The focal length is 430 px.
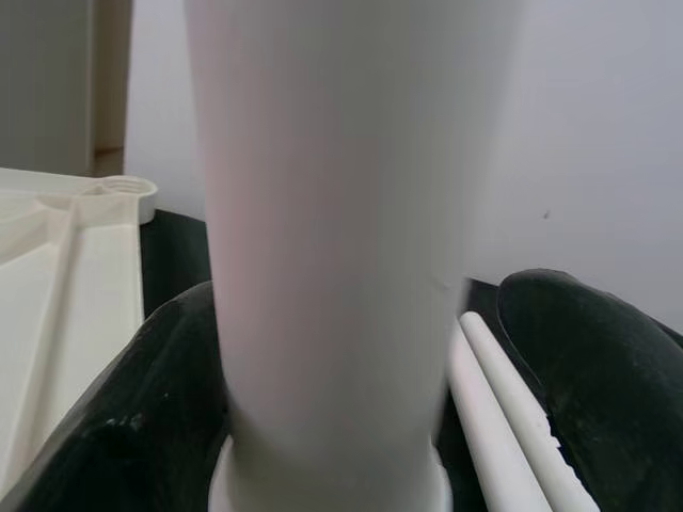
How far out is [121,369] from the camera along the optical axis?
62 millimetres

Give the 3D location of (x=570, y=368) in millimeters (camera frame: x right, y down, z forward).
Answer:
(39, 20, 72)

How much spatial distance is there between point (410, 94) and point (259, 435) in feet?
0.171

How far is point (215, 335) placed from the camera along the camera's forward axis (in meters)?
0.071

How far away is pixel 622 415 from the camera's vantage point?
6.2cm

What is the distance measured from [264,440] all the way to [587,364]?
5.3cm

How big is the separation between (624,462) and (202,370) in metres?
0.064

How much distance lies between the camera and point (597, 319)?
0.235 ft

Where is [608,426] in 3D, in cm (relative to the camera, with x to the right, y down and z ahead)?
(4.0, 2.6, 6.4)

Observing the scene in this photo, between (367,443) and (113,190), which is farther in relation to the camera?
(113,190)

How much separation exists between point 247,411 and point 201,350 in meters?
0.012

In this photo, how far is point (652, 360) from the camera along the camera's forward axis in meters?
0.062

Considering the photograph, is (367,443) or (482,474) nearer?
(367,443)

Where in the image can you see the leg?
(342, 268)

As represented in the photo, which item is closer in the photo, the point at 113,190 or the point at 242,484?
the point at 242,484

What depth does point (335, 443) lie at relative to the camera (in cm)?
6.2

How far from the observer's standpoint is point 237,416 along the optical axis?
2.62 inches

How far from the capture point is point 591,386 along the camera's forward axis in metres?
0.068
